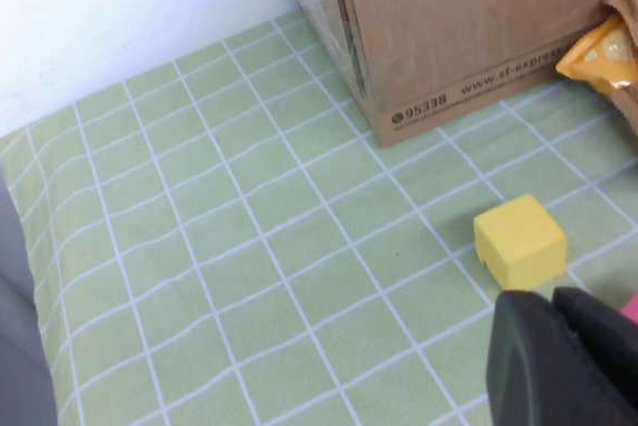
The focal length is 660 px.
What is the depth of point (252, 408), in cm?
38.6
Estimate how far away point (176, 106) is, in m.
0.60
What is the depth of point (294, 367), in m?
0.40
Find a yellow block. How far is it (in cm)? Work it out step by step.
Pixel: (521, 240)
Endpoints: (502, 204), (540, 285)
Size in the image = √((540 - 502)² + (285 - 204)²) = 89 px
Real size ≈ 5.2 cm
Distance = focal length · real size / size in the image = 660 · 5.2 / 89 = 38.6 cm
